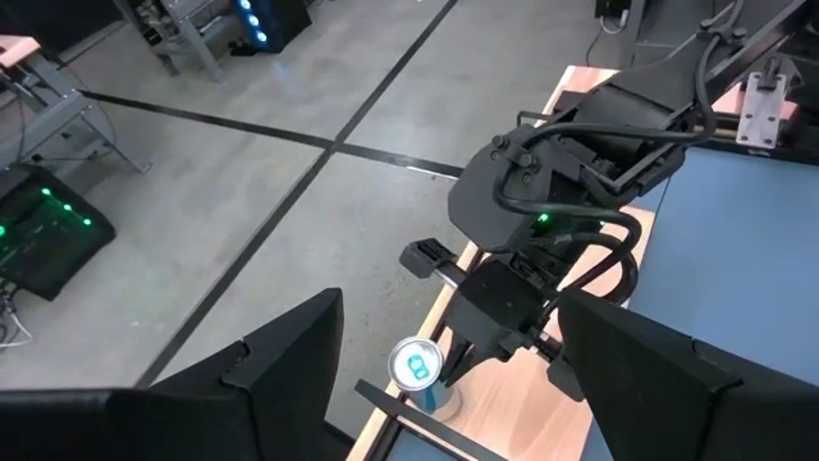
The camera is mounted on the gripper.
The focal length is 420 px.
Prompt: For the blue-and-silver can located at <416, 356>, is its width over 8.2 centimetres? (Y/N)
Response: N.

